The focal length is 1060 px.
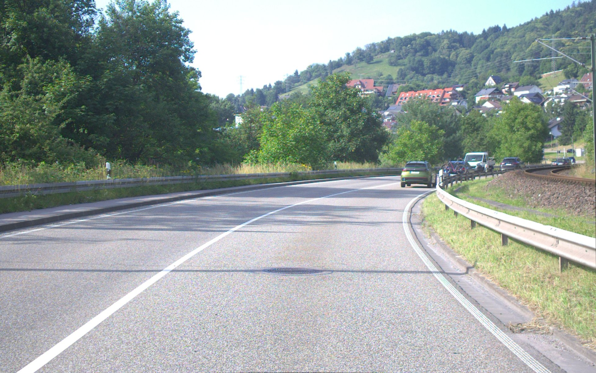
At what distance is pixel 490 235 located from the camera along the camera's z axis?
1836 cm

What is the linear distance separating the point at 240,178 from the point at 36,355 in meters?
44.7

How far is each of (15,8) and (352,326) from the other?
3659 centimetres

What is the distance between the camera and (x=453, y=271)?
620 inches

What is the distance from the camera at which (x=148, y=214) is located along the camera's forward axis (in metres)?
27.8

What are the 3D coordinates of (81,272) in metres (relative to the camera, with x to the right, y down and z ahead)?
(-2.87, 1.19, 14.22)

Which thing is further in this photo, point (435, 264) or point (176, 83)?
point (176, 83)

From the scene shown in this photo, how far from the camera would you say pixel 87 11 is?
47824 mm

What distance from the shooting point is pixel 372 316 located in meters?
10.9

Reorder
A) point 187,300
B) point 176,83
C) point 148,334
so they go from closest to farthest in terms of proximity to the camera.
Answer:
1. point 148,334
2. point 187,300
3. point 176,83

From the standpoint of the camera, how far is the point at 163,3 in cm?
4966

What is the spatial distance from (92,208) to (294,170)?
1503 inches

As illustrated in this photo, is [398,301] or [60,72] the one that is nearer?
[398,301]

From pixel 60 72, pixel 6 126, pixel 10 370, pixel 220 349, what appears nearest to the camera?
pixel 10 370

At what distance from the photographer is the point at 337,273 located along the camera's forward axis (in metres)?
14.8

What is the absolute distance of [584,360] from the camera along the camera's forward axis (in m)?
8.72

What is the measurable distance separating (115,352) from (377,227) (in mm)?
16900

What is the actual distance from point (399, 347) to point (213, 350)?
159 cm

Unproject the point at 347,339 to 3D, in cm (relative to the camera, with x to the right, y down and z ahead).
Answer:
(46, 139, 946)

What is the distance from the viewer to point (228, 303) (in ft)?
37.9

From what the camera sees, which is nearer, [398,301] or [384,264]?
[398,301]

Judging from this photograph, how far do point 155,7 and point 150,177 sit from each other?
1244 cm

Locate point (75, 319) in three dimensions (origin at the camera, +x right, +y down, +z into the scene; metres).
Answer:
(-2.13, 1.31, 10.27)
